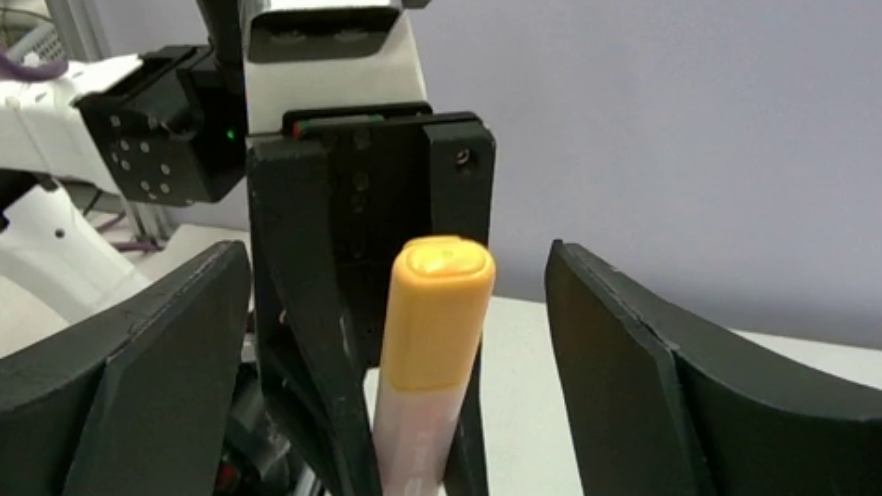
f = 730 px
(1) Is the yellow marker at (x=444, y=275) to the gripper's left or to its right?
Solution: Right, no doubt.
